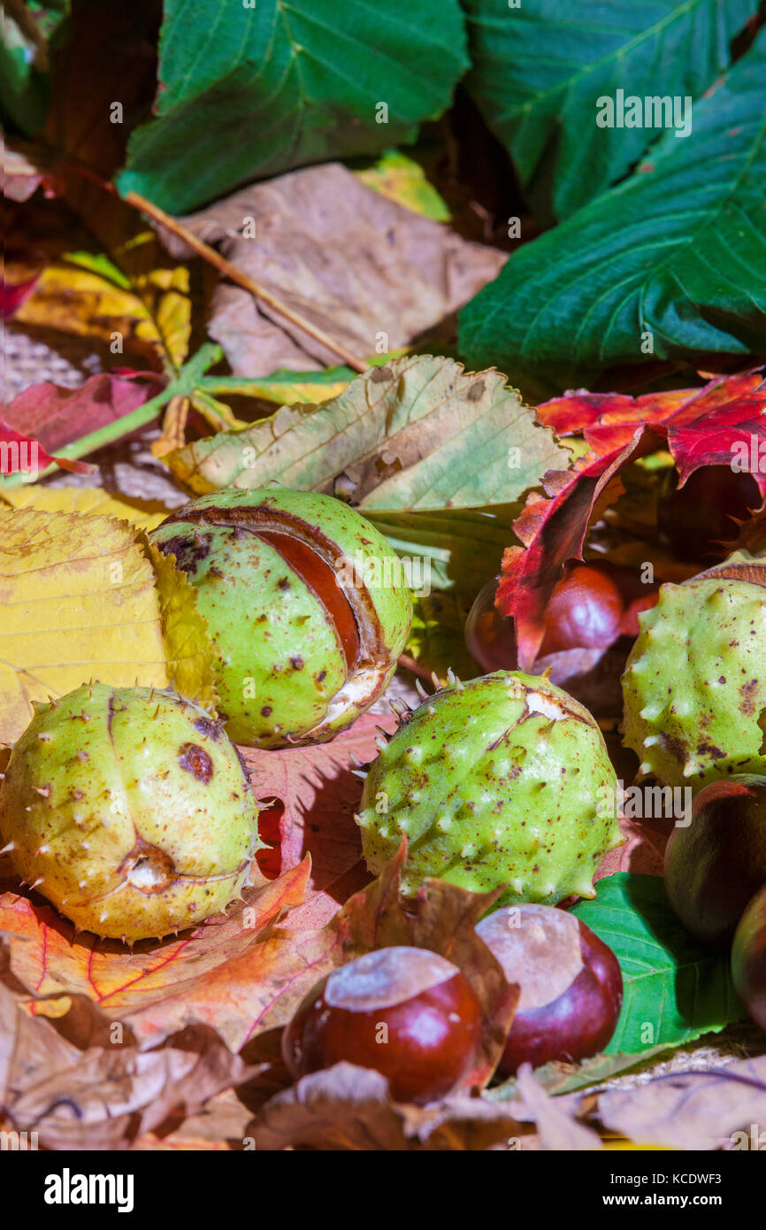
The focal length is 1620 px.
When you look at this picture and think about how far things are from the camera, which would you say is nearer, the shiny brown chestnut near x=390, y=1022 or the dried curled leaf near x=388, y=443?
the shiny brown chestnut
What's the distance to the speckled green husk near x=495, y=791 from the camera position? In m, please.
Estimated at 0.281 meters.
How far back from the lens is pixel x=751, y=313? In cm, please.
About 36.7 centimeters from the camera.
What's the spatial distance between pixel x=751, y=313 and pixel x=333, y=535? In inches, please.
Somewhere around 4.7 inches.
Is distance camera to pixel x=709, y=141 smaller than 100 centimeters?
yes
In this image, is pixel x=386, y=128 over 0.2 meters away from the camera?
yes
